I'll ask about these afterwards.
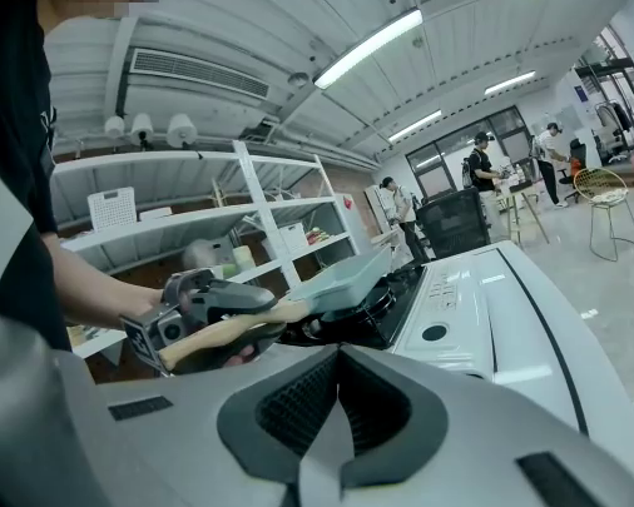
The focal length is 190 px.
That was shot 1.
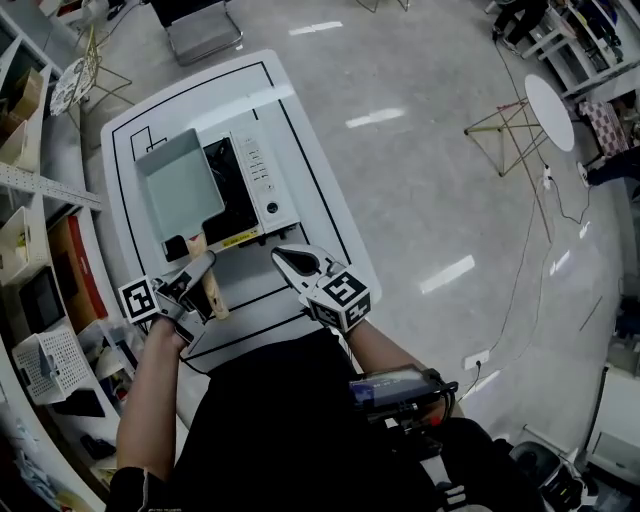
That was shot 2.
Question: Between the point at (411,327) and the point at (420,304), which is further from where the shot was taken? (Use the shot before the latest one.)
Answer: point at (420,304)

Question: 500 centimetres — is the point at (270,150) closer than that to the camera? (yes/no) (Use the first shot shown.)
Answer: Yes.

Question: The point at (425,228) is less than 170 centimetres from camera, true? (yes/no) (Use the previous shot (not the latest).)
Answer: Yes.

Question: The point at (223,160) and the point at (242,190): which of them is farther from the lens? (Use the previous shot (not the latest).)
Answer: point at (242,190)

